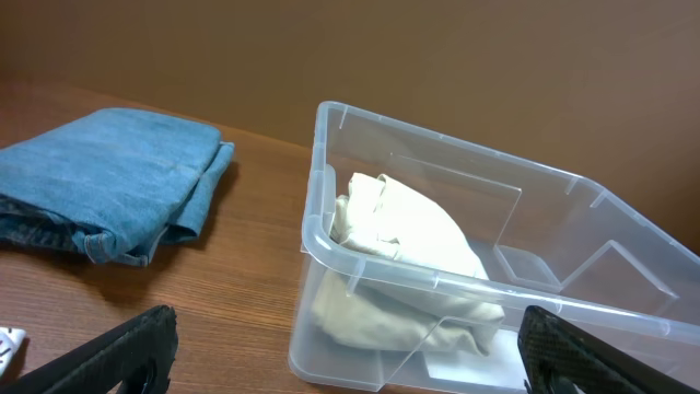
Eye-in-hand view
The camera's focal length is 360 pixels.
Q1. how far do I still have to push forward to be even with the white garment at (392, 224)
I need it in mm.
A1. 222

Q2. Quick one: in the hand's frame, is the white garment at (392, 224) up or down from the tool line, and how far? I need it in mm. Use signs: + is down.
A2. 100

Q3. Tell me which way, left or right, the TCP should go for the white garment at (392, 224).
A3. right

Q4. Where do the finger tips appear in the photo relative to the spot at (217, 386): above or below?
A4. above

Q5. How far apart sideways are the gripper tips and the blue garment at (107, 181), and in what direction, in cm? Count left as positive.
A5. 21.3

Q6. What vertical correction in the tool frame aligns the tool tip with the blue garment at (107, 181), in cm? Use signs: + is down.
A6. 5.0

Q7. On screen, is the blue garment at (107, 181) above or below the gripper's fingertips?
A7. above

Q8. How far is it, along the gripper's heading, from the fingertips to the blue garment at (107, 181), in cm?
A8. 21.1

